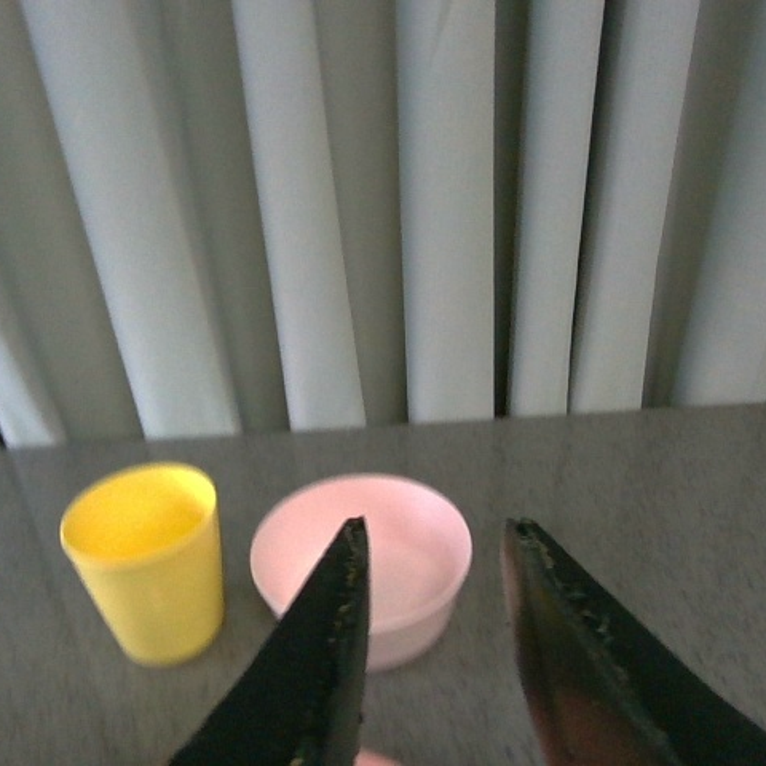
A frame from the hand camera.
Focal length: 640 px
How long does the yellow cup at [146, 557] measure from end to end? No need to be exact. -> Roughly 11 cm at its longest.
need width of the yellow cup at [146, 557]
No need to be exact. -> Probably around 7 cm.
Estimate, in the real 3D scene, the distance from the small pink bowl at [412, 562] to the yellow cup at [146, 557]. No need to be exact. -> Best guess: 17 cm.
